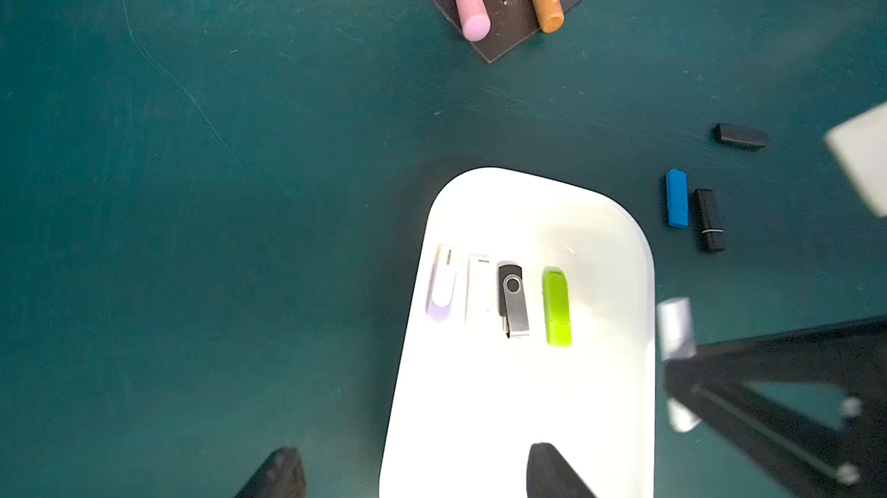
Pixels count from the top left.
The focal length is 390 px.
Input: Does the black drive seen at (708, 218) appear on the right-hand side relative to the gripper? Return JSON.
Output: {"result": true}
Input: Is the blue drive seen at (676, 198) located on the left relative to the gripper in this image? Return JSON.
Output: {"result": false}
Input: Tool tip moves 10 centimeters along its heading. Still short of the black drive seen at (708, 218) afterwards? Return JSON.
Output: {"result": true}
